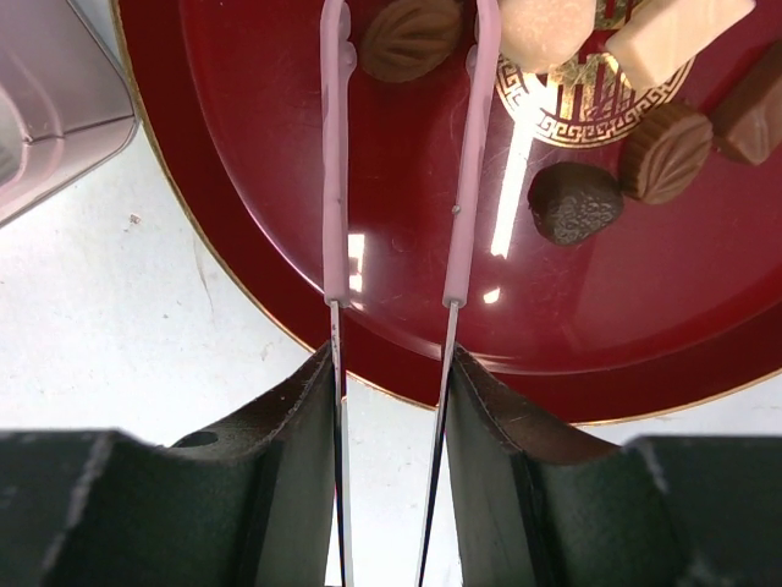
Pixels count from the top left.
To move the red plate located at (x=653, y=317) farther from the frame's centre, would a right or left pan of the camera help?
Left
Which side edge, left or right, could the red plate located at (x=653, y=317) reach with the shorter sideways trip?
Right
